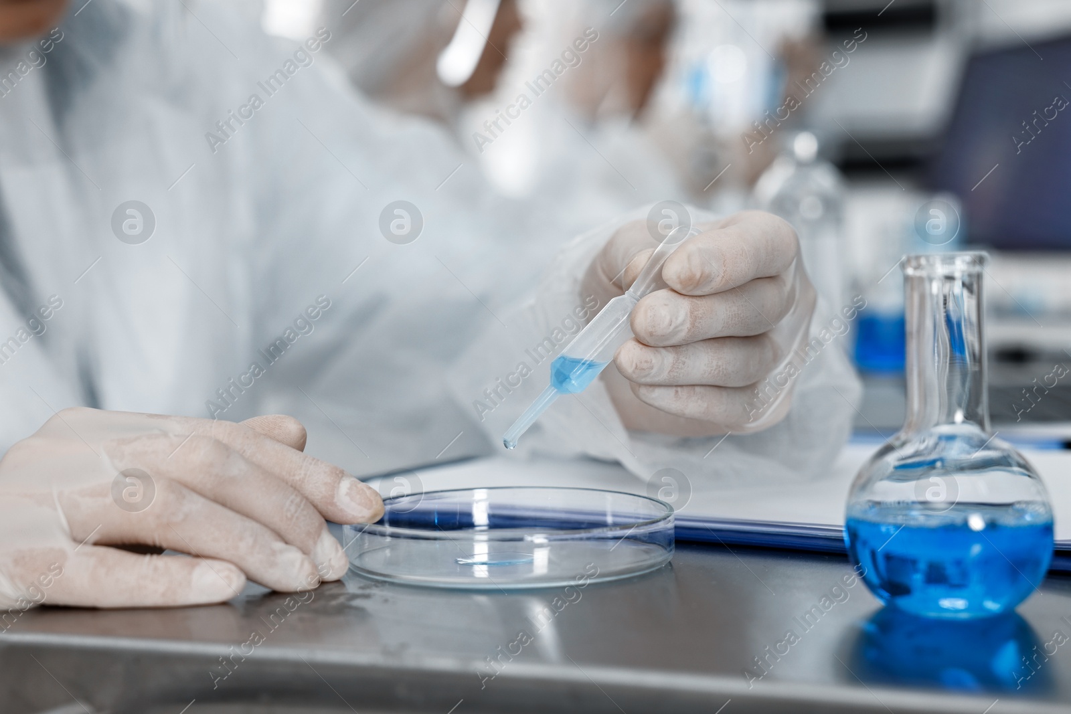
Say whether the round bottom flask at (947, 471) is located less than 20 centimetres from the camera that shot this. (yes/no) No.
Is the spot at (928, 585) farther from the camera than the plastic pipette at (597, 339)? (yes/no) No.
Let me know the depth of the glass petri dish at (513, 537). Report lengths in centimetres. The camera is 39 centimetres from the glass petri dish at (513, 537).
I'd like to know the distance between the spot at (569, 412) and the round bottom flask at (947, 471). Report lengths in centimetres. ~23 centimetres
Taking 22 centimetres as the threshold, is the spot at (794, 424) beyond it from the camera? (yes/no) Yes.
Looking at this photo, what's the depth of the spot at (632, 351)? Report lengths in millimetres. Approximately 420 millimetres.
